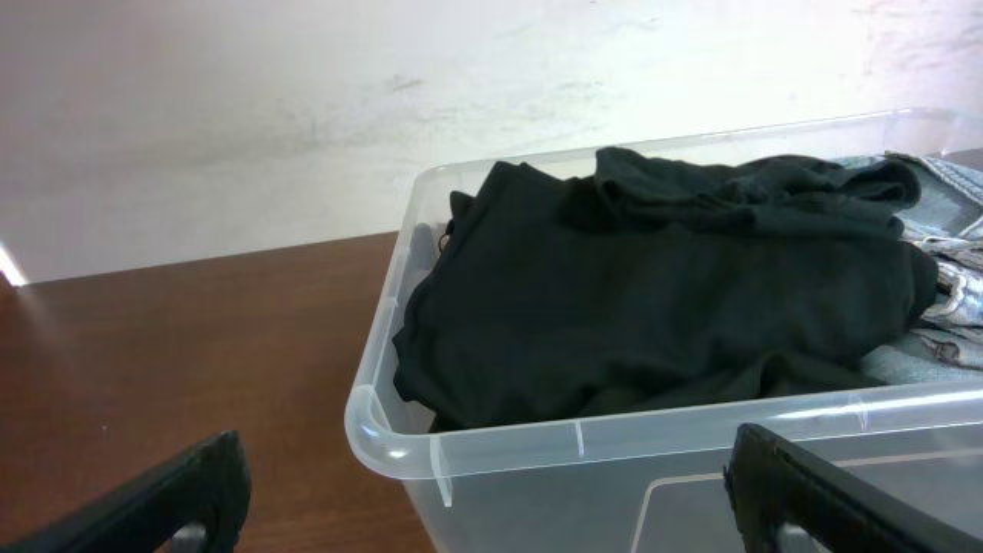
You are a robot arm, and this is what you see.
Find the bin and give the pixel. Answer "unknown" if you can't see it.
<461, 446>

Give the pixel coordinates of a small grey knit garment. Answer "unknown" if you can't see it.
unknown

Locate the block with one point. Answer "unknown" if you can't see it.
unknown

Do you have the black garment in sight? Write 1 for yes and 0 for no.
1

